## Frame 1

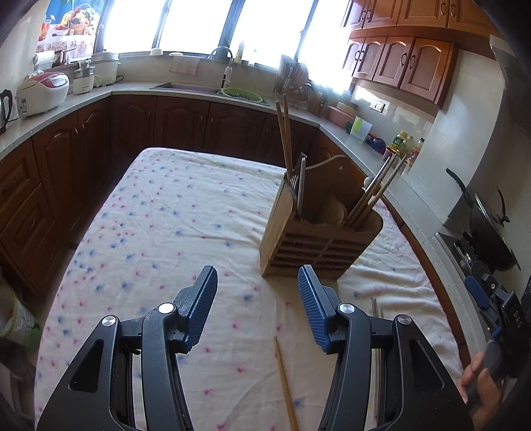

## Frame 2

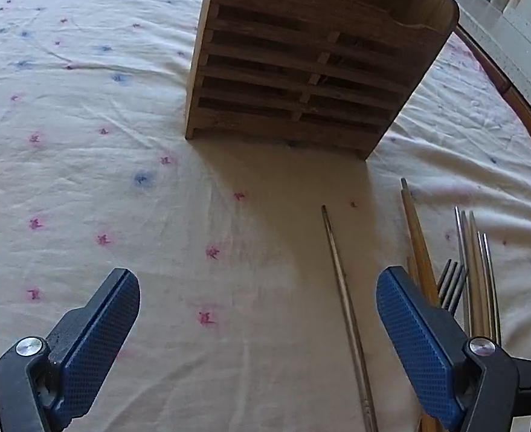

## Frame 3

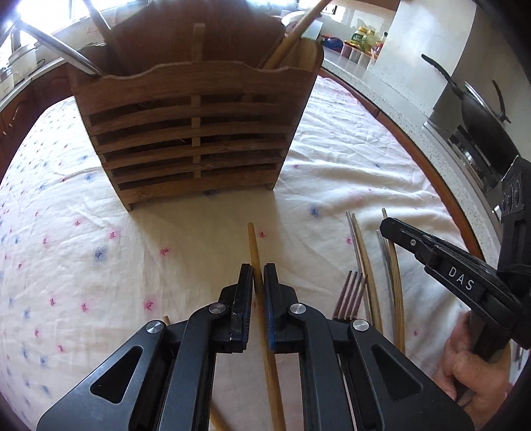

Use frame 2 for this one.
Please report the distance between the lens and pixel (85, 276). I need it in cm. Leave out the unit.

16.6

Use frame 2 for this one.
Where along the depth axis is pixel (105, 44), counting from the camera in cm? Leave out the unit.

26.8

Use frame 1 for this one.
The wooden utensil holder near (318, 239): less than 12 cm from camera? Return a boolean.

False

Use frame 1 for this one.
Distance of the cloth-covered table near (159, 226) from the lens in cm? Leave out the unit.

31.6

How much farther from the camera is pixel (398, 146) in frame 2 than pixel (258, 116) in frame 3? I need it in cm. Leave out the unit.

18.2

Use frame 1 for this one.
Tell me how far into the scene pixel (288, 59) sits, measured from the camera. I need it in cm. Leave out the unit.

124.5

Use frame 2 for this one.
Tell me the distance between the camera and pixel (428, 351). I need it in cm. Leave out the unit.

8.1

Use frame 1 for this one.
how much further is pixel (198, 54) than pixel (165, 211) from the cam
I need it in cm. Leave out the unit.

101.1

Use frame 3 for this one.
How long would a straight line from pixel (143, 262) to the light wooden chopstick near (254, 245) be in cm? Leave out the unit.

8.5

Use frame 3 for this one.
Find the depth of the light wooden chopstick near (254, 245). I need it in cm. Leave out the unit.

14.8

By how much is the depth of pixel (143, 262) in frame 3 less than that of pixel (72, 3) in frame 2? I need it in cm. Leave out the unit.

15.6

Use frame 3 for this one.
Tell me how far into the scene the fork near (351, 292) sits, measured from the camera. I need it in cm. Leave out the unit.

14.9

